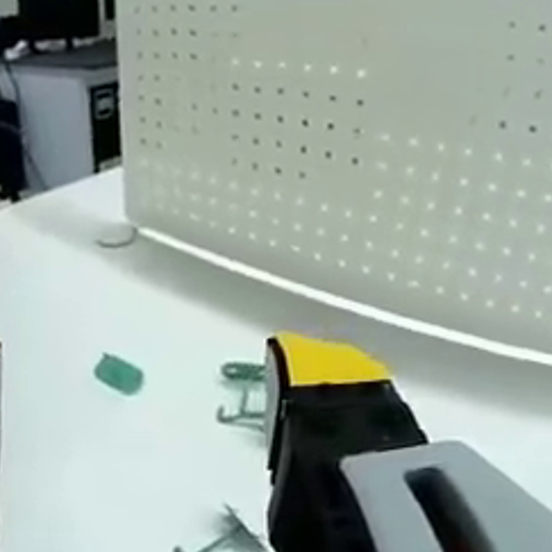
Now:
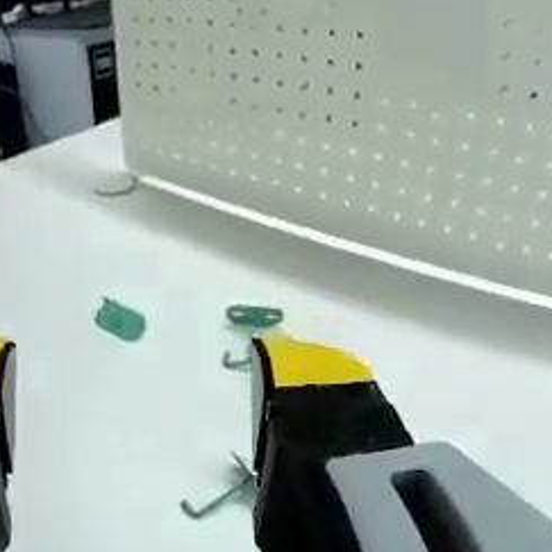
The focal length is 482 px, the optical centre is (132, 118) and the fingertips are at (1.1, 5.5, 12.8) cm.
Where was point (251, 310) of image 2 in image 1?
[245, 366]
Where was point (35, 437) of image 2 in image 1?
[33, 480]
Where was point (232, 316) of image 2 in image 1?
[227, 373]
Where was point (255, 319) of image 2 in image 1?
[249, 375]
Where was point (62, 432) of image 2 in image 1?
[61, 479]
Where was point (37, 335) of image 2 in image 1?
[36, 381]
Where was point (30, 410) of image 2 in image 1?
[28, 455]
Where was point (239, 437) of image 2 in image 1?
[232, 489]
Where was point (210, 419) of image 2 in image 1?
[203, 471]
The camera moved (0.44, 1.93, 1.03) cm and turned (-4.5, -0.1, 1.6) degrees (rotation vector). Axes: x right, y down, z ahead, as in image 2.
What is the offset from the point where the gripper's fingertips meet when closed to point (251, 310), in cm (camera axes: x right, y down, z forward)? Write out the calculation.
In image 1: (245, 366)
Lens distortion: too large to triangulate
Depth by eye: about 33.0 cm
Right of the camera: about 8.8 cm
Down from the camera: about 14.2 cm
From the fingertips = (right, down, depth) - fingertips = (8.8, 14.2, 33.0) - (1.1, 5.5, 12.8) = (7.7, 8.7, 20.2) cm
Between the fingers? no
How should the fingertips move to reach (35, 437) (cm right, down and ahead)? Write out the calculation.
In image 1: (33, 480)
Lens distortion: too large to triangulate
Depth by eye: about 24.9 cm
Right of the camera: about -6.1 cm
Down from the camera: about 20.0 cm
From the fingertips = (right, down, depth) - fingertips = (-6.1, 20.0, 24.9) - (1.1, 5.5, 12.8) = (-7.2, 14.5, 12.1) cm
Between the fingers? no
